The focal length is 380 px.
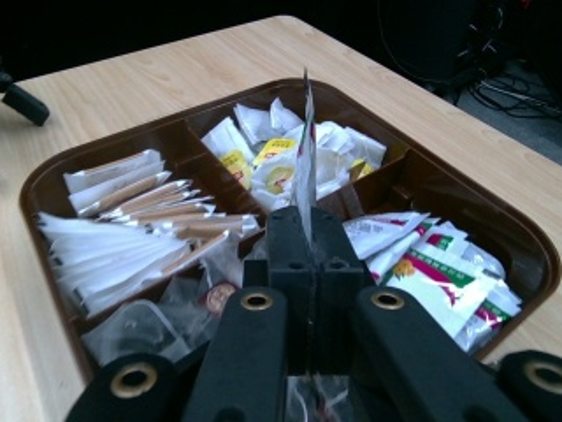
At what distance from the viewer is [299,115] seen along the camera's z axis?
13.93 inches

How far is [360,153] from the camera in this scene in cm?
31.1

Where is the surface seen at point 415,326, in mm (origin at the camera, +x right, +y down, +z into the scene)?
(22, 19, 65)

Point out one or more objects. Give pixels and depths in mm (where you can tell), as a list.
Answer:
- thin white sachet (306,150)
- tray (529,247): 239 mm

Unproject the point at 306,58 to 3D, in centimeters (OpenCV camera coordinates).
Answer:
(3.3, -19.8, 49.8)

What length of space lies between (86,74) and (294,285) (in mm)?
470

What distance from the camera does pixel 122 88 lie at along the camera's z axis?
0.429 metres

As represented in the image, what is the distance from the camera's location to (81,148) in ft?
0.859

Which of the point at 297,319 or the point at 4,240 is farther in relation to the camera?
the point at 4,240

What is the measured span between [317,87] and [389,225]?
0.499 feet

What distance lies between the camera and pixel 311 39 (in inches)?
21.20

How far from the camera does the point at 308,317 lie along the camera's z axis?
0.082m

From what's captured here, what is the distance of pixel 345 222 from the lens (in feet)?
0.961

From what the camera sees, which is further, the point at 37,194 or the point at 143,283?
the point at 37,194

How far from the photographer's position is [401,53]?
148.5 centimetres

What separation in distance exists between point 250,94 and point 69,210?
0.169 metres

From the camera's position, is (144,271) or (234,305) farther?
(144,271)

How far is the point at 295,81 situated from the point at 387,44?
132.7 cm
